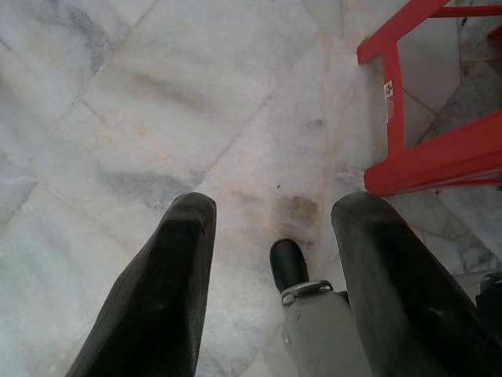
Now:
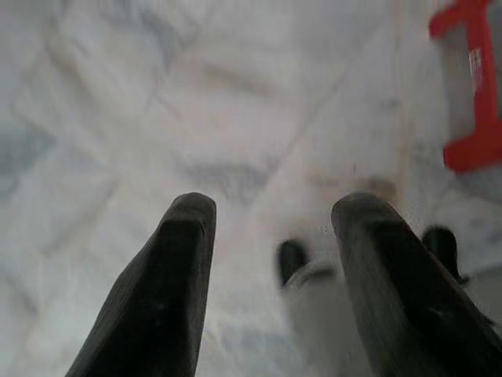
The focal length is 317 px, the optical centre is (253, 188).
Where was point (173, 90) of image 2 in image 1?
[99, 94]
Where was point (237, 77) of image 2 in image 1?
[166, 86]
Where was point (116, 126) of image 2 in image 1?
[36, 127]
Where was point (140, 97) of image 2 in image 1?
[64, 99]
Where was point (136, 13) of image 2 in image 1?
[65, 10]
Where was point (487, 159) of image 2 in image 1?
[396, 186]
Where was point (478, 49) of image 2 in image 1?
[391, 82]
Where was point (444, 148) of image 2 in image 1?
[365, 171]
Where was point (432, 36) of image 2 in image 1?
[359, 62]
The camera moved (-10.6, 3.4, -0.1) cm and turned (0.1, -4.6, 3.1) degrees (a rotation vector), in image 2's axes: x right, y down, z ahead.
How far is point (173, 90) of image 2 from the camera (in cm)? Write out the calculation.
In image 1: (99, 94)
Lens distortion: small
Corrected for the turn = (99, 94) rotated by (-0.1, 4.6, -3.1) degrees = (125, 105)
Disparity in x = 125 - 173 = -48 px
Pixels from centre = 125 - 253 = -128 px
Depth = (focal length * move right - pixels from centre * move ahead) / disparity = (317 * (-10.6) - (-128) * (-0.1)) / (-48) = (-3360.2 - 12.8) / (-48) = -3373 / (-48) = 70.3 cm
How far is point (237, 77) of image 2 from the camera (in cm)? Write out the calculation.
In image 1: (166, 86)
Lens distortion: small
Corrected for the turn = (166, 86) rotated by (-0.1, 4.6, -3.1) degrees = (188, 93)
Disparity in x = 188 - 237 = -49 px
Pixels from centre = 188 - 253 = -65 px
Depth = (focal length * move right - pixels from centre * move ahead) / disparity = (317 * (-10.6) - (-65) * (-0.1)) / (-49) = (-3360.2 - 6.5) / (-49) = -3366.7 / (-49) = 68.7 cm
